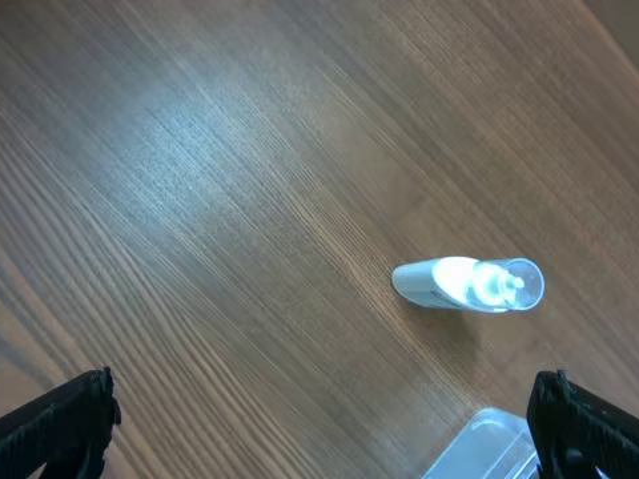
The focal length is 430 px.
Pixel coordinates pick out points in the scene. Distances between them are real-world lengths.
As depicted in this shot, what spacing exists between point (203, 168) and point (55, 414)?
29.9 centimetres

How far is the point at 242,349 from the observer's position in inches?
13.60

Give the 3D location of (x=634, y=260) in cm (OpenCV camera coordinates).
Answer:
(31.1, 2.0, 41.9)

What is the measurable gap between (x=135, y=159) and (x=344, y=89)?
188 millimetres

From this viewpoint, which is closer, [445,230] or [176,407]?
[176,407]

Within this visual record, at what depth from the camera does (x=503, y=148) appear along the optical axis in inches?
16.10

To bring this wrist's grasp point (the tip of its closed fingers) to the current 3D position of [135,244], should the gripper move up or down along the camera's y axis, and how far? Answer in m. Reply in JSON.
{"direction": "up", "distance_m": 0.030}

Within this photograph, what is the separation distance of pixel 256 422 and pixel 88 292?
0.540 ft

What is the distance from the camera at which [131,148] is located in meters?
0.35

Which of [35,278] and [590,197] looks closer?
[35,278]

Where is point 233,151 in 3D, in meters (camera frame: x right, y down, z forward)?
(-0.072, -0.074, 0.363)

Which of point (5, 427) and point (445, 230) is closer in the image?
point (5, 427)

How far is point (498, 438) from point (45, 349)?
0.38 metres

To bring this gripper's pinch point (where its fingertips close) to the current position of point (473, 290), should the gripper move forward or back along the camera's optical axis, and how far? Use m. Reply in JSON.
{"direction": "forward", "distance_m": 0.175}

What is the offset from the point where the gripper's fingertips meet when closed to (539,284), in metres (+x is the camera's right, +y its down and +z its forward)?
(0.127, -0.008, 0.151)

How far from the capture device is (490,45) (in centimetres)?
42.0

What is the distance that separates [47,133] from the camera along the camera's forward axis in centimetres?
34.0

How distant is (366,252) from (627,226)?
27.2cm

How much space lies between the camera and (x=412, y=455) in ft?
1.18

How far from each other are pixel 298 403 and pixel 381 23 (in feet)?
1.14

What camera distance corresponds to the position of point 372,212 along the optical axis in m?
0.38

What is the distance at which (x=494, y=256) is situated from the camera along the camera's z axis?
394 millimetres

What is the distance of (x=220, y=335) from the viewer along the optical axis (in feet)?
1.13

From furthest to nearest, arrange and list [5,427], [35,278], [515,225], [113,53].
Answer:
[515,225] > [113,53] > [35,278] > [5,427]

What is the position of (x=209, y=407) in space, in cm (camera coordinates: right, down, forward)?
(-8.5, 13.1, 33.6)

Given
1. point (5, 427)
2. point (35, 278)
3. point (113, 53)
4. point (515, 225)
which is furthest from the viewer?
point (515, 225)

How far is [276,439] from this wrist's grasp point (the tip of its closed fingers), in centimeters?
27.9
